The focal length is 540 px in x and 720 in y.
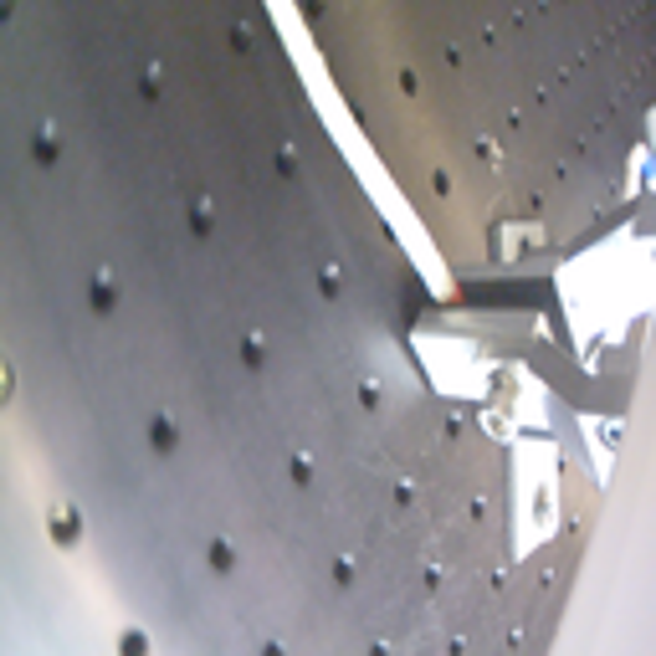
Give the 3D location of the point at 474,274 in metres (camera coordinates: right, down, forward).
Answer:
(0.040, -0.011, 0.140)

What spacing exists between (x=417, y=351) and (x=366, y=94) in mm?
54

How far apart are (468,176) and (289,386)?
0.271 ft

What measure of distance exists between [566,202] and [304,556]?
15.4 cm

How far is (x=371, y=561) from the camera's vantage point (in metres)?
0.136

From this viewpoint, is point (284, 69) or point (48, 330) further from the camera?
point (284, 69)

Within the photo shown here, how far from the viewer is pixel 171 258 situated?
0.106m

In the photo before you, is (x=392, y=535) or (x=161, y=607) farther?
(x=392, y=535)

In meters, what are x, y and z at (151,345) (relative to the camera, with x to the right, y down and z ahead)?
(-0.034, 0.003, 0.103)

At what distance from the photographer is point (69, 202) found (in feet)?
0.308

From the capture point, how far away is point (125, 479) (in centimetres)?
9.9

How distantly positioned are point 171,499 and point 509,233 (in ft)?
0.411

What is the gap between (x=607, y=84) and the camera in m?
0.239

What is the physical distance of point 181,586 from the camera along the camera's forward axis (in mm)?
105

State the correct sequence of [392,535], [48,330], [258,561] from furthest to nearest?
[392,535] → [258,561] → [48,330]

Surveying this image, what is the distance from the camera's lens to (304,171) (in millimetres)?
127

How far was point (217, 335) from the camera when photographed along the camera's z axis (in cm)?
11.2

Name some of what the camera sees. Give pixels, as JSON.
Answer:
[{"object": "cable", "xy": [361, 151]}]
